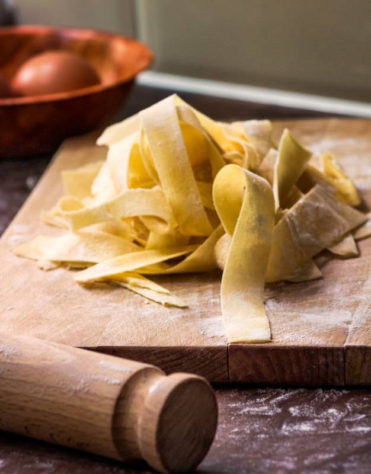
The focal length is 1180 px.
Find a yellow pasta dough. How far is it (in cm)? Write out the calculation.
Position in the image: (201, 211)
Edges: (44, 211), (367, 217)
Span in pixels = √((367 - 44)² + (217 - 211)²) = 323 px
Real span ≈ 17.3 cm
Depth = focal length × real span / span in pixels = 1180 × 17.3 / 323 = 63.2 cm
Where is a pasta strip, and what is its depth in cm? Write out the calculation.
Position in the image: (245, 252)
Edges: (241, 168), (246, 342)
Span in pixels = √((246 - 241)² + (342 - 168)²) = 174 px
Real span ≈ 8.8 cm
Depth = focal length × real span / span in pixels = 1180 × 8.8 / 174 = 59.7 cm
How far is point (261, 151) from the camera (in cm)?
67.6
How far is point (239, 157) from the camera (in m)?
0.663
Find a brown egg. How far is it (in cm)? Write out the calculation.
Position in the image: (54, 74)
Edges: (12, 79), (93, 69)
Span in pixels = √((93 - 12)² + (79 - 69)²) = 82 px
Real span ≈ 5.8 cm
Depth = focal length × real span / span in pixels = 1180 × 5.8 / 82 = 83.5 cm
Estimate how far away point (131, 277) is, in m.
0.614
